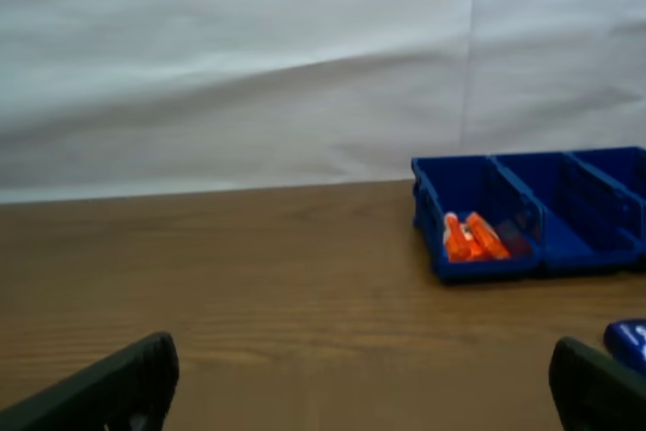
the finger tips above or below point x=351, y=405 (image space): above
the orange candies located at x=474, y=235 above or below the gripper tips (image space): above
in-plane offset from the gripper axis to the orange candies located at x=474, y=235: right: 11 cm, then down: 14 cm
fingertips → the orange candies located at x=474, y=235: 36 cm
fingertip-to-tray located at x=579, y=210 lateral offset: right: 24 cm
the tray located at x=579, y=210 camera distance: 45 cm
